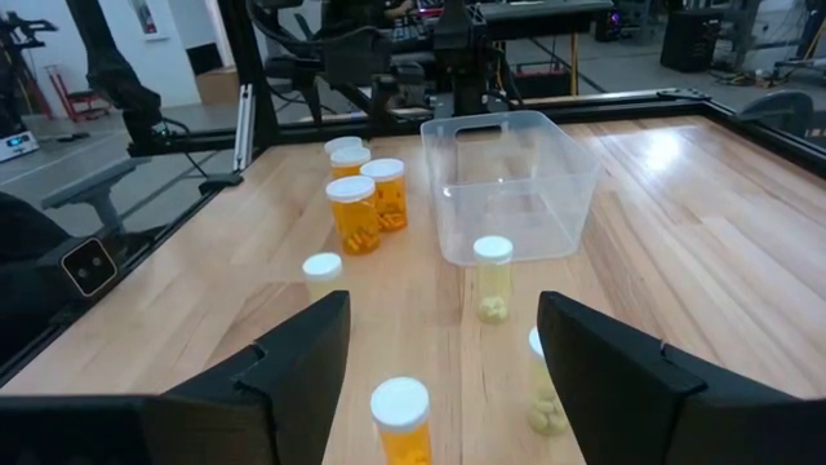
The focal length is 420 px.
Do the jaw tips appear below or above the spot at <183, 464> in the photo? above
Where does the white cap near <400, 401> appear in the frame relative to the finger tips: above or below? below
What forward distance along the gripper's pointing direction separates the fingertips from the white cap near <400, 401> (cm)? 4.4
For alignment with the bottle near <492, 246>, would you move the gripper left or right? right
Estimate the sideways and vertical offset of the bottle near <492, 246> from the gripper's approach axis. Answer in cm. 4.4 right; 5.1 down
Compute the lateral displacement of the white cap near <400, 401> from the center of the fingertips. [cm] 1.5 left
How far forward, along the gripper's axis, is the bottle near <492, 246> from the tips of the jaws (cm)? 16.5
